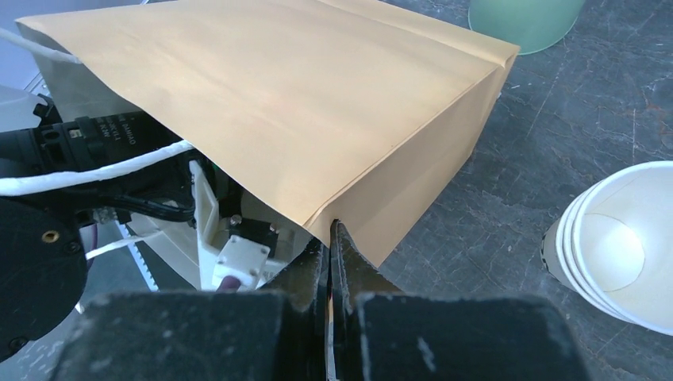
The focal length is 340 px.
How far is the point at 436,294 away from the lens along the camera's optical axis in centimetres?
33.9

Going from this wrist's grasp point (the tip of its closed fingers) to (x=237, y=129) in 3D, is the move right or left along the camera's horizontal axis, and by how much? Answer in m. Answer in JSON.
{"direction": "left", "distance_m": 0.039}

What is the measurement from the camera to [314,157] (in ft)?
0.452

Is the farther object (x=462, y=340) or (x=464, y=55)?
(x=464, y=55)

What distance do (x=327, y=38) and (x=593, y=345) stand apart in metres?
0.332

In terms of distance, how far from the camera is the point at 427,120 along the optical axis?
167 mm

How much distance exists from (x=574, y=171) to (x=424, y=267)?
0.550 feet

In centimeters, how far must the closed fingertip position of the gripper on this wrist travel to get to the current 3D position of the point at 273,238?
3.3

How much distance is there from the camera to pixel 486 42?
0.245 m

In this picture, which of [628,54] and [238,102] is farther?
[628,54]

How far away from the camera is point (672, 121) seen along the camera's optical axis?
0.305m

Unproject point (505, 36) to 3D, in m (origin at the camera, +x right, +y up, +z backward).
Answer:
(0.171, 0.155, -0.341)

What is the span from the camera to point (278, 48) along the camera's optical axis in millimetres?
202

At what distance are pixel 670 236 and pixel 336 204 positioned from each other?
0.818 ft

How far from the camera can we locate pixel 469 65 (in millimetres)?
218

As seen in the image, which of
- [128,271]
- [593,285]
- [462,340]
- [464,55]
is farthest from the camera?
[128,271]

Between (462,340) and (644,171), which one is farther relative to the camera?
(644,171)

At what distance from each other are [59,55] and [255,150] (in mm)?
132

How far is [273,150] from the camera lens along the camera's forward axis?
0.138 metres

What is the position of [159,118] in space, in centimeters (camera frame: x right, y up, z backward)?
(-7.4, 3.1, -14.4)

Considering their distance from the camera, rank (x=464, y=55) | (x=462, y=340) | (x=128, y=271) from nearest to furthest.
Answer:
(x=462, y=340), (x=464, y=55), (x=128, y=271)

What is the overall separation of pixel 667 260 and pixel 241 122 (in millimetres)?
294

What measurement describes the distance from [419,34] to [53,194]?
231 millimetres

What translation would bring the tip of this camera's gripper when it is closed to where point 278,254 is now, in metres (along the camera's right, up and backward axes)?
(-0.026, -0.014, -0.017)

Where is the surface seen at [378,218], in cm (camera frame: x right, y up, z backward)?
(2.3, -1.4, -17.7)

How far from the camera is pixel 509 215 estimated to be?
1.089 feet

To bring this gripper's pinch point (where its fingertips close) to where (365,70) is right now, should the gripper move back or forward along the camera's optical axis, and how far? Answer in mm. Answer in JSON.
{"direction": "forward", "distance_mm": 46}
